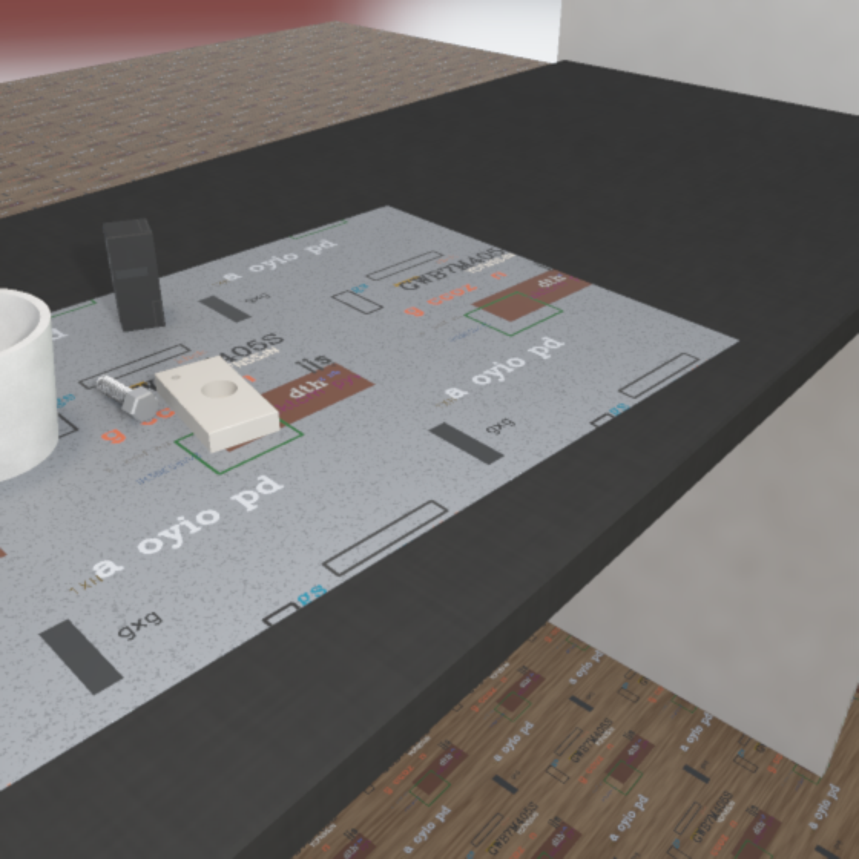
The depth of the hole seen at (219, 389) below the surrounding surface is 0.4 in.
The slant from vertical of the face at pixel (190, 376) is 90 deg.
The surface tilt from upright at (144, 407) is 1 deg.
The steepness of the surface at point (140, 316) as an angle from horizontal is 90 deg.
